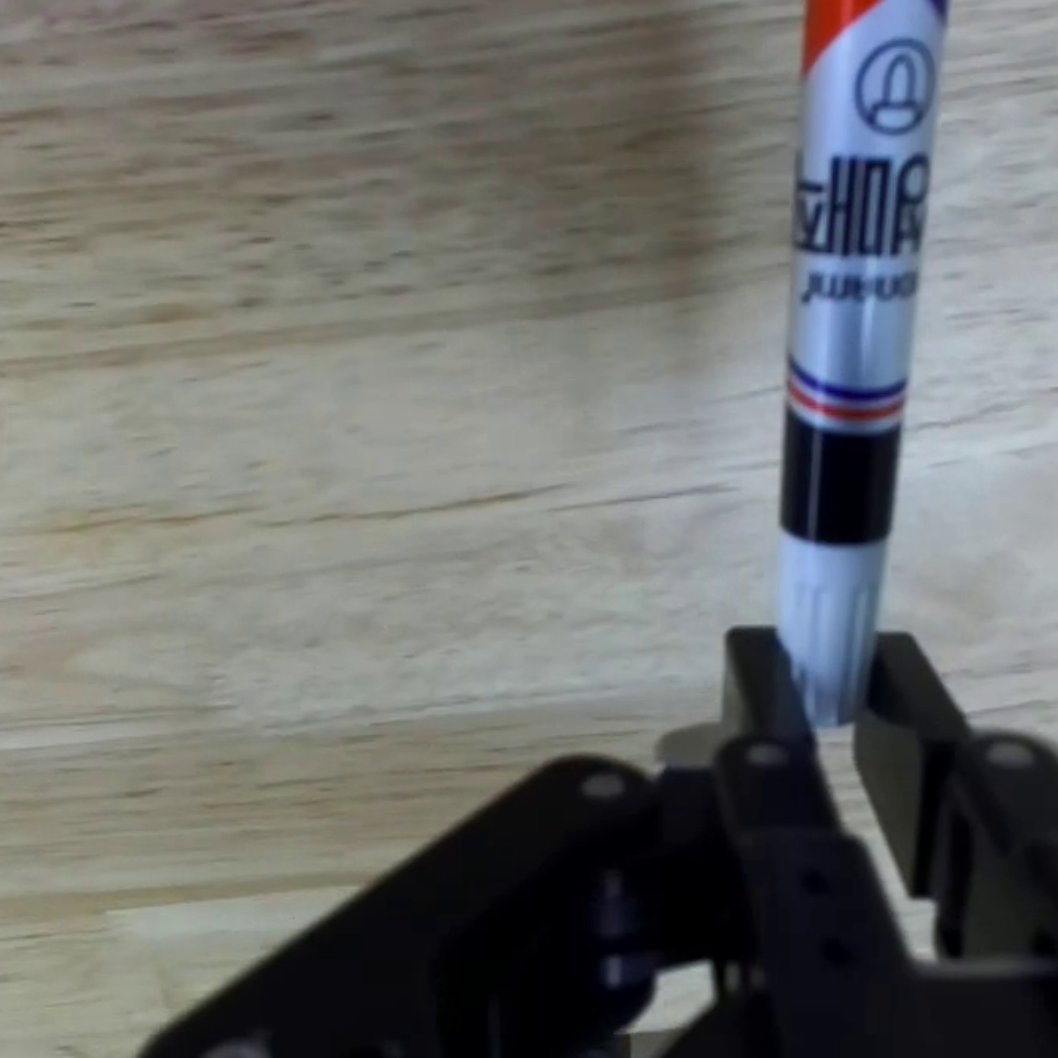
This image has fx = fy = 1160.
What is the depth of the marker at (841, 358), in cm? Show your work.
True size: about 1.4 cm
Edge pixels: (789, 353), (908, 365)
Apparent size = sqrt((908 - 789)^2 + (365 - 353)^2) = 120 px
Distance = focal length * true size / apparent size = 1160 * 1.4 / 120 = 13.5 cm
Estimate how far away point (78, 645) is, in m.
0.260
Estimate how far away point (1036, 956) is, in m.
0.102
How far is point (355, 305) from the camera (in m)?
0.222
